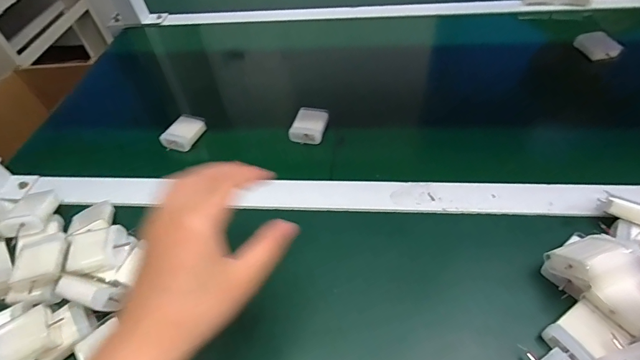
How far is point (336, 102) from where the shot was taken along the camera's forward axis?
1.69 meters

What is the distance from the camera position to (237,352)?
0.35 metres

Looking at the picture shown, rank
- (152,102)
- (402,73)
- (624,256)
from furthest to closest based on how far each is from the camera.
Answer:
(402,73) → (152,102) → (624,256)

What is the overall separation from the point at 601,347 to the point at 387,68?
1309 millimetres

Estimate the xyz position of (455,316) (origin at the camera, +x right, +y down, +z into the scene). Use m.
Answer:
(0.135, 0.137, 0.363)

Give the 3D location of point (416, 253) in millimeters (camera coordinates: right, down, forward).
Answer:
(103, 78, 390)

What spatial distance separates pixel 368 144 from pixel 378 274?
4.368 ft

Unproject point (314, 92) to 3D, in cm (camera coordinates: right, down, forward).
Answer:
(-2.5, -41.0, 170.4)

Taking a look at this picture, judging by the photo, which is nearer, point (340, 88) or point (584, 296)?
point (584, 296)

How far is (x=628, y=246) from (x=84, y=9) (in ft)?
7.37

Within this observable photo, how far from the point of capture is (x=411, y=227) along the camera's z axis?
0.40m

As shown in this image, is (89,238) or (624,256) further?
(89,238)

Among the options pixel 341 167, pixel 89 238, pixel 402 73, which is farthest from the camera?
pixel 341 167

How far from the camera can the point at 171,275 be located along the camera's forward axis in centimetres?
21.5

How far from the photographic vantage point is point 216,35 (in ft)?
5.75

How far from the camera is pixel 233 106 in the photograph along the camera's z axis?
6.410ft

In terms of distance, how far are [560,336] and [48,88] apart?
1.35 m

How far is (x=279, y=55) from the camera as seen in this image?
1699 millimetres

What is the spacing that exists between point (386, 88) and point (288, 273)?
1.25 meters

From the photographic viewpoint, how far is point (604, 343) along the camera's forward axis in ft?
0.91

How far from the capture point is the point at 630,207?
328mm

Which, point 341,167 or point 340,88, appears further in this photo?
point 341,167

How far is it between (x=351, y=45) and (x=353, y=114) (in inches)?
12.52
